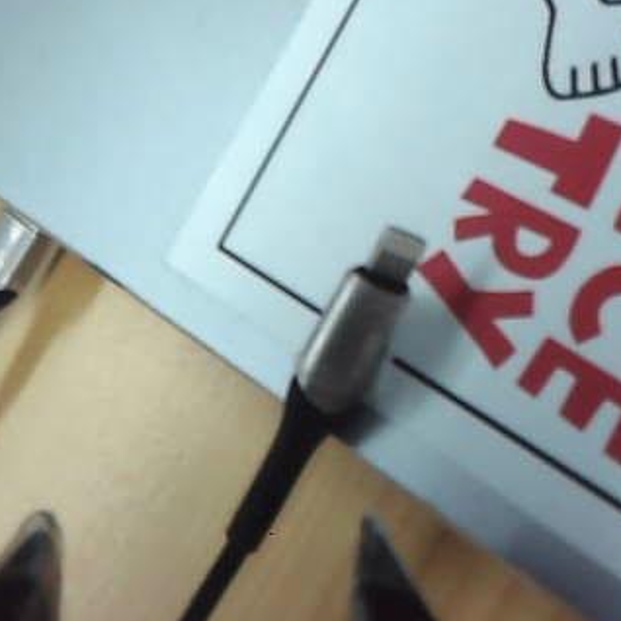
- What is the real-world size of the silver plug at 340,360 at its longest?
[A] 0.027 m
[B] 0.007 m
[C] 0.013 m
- [A]
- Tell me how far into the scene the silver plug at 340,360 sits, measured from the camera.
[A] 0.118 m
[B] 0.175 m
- [A]
